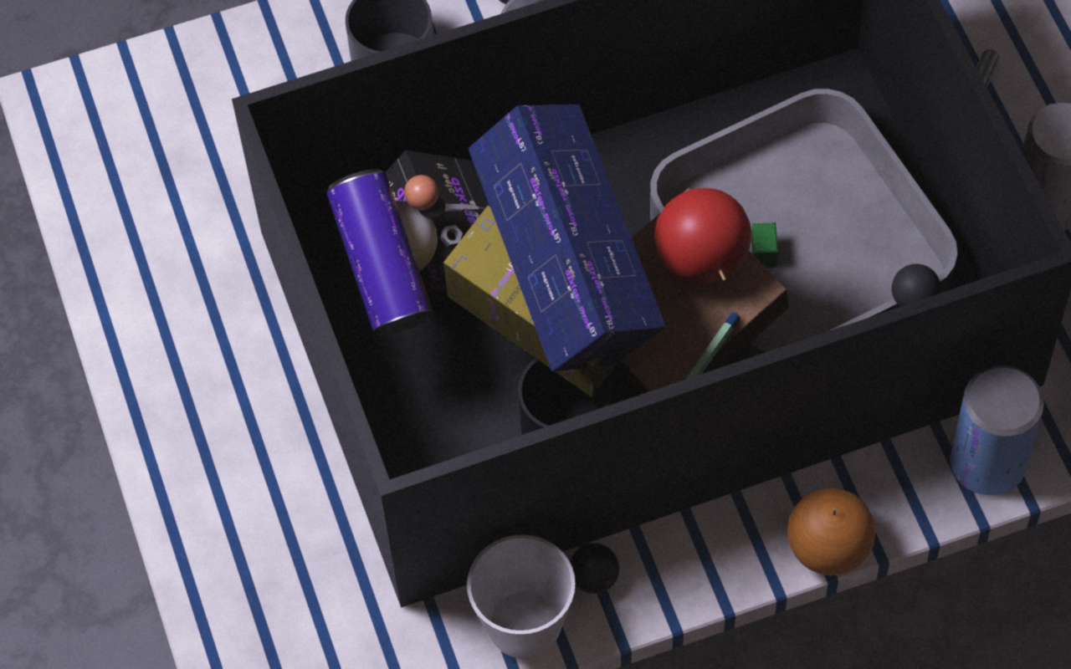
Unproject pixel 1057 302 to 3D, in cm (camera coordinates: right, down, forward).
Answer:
(43.5, -2.7, 231.8)

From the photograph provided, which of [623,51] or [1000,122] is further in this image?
[623,51]

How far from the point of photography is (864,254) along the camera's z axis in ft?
8.261

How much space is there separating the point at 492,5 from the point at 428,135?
0.749 ft

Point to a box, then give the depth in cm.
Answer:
(566, 237), 223.4 cm

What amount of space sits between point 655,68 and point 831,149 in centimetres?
18.3

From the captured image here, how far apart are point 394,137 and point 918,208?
0.475 m

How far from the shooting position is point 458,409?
2457 mm

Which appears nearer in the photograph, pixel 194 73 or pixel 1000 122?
pixel 1000 122

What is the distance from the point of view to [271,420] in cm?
246.0

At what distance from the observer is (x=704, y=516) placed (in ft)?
7.883

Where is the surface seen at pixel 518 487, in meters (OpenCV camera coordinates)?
(-0.014, 0.124, 2.252)

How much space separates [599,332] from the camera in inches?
87.10

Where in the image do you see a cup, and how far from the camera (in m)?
[521, 594], 2.368 m

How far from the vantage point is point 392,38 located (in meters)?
2.651

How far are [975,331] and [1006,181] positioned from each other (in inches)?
5.26

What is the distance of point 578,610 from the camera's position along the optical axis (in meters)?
2.363

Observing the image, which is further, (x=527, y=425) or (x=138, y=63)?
(x=138, y=63)

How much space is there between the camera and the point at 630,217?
254.8 centimetres
